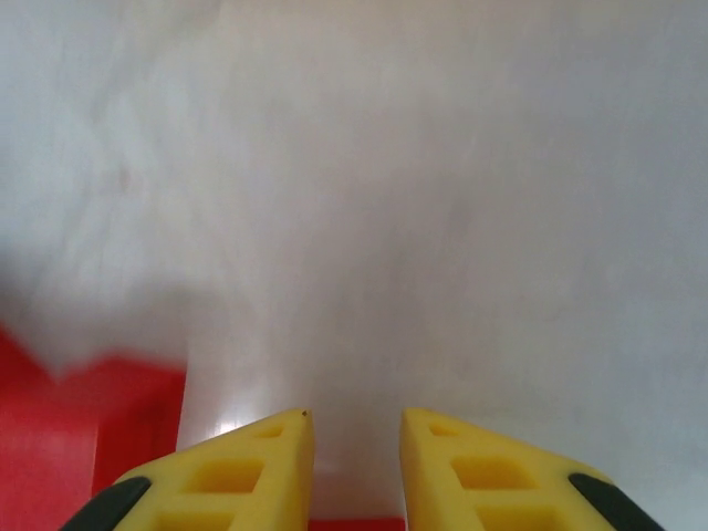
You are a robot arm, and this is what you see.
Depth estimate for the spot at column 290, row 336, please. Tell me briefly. Estimated at 4 in.
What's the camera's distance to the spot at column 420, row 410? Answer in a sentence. That's 3 in.
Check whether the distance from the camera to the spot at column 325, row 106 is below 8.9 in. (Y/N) Y
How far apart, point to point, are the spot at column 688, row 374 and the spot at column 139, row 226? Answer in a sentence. My estimate is 5 in.
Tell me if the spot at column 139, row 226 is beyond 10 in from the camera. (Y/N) N
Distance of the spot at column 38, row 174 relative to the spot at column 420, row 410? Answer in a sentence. That's roughly 4 in.
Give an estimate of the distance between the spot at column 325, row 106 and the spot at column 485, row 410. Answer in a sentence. My estimate is 3 in.
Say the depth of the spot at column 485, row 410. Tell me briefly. Depth: 4 in.
